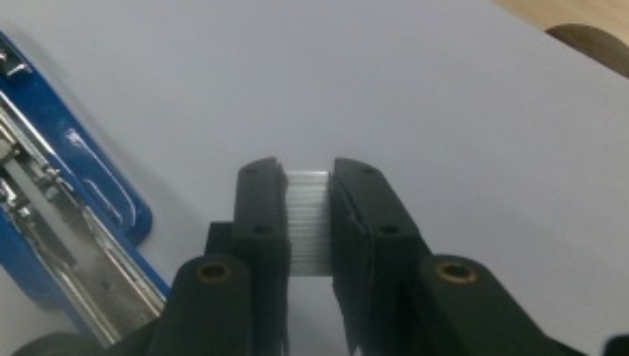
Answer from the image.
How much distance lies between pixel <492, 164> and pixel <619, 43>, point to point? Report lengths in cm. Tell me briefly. Roughly 11.7 centimeters in a straight line.
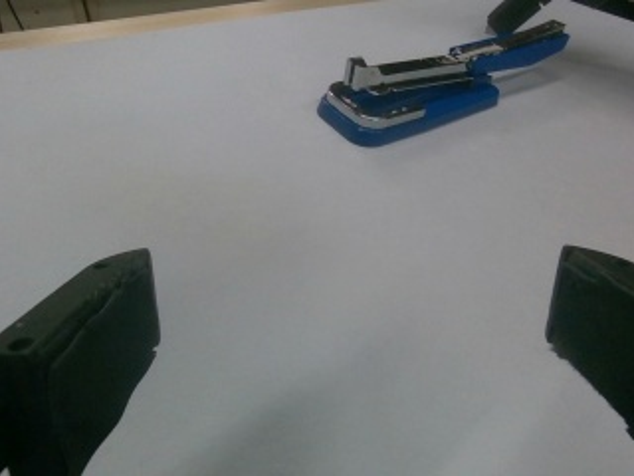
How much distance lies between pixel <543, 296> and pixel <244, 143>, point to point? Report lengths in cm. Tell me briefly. Roughly 17.5 centimeters in a straight line.
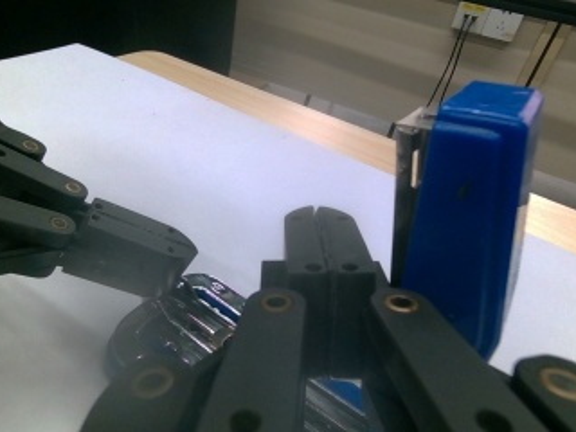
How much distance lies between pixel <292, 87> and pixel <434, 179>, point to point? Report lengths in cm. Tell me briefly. Roughly 148.5 centimeters in a straight line.
